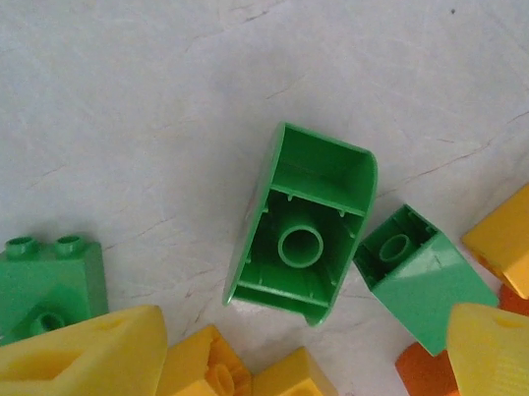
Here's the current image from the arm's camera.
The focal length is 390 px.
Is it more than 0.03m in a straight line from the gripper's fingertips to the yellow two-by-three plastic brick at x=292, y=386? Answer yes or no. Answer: yes
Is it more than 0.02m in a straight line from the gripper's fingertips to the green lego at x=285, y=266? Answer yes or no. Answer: yes
